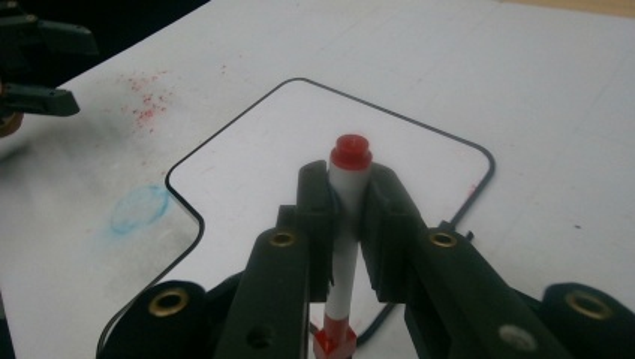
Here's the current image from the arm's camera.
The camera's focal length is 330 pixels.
(1) Determine the distance from the point at [126, 175] to the point at [541, 97]. In centimeters, please.
Solution: About 34.1 cm.
(2) Tell me the distance between the camera and the marker. In centimeters, please.
Solution: About 9.4 cm.
(3) Which is the far one, the point at [307, 229] or the point at [181, 213]?
Solution: The point at [181, 213].
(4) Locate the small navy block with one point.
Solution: No small navy block in this image.
